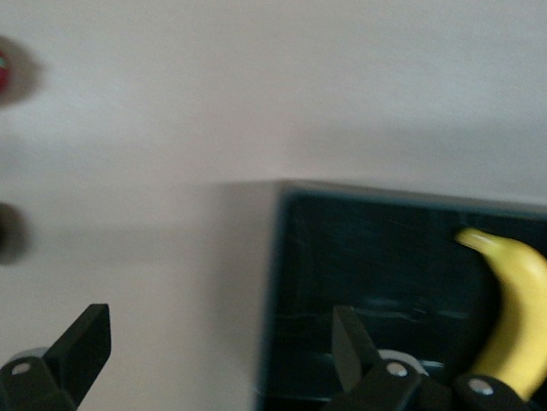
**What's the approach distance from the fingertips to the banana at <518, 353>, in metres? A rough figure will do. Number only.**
0.16

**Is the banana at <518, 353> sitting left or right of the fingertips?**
right

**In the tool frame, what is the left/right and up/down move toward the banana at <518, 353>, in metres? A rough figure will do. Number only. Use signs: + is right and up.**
0.25, -0.10

